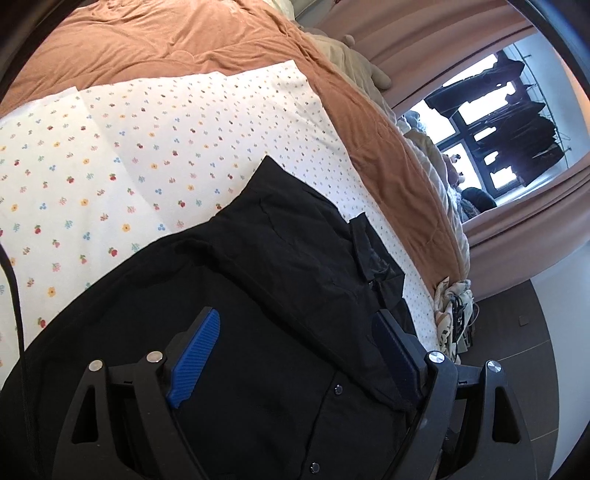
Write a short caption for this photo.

Laundry laid out on a bed

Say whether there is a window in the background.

Yes, there is

need distance the black shirt at <280, 266> to the floral sheet at <122, 155>
Use cm. No need to be exact. Leave out the unit.

20

How far is the floral sheet at <122, 155> from me, looking through this camera? Use cm. No need to be exact. Leave out the unit.

16

Pixel <231, 147> is how far from the camera? Use cm. No need to be exact. Leave out the unit.

28

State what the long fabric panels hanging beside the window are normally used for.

Blocking light and giving privacy

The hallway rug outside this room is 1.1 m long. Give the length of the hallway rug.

1.1 m

How much distance separates the camera from the black shirt at <280, 266>? Use cm. No need to be exact. Leave out the unit.

22

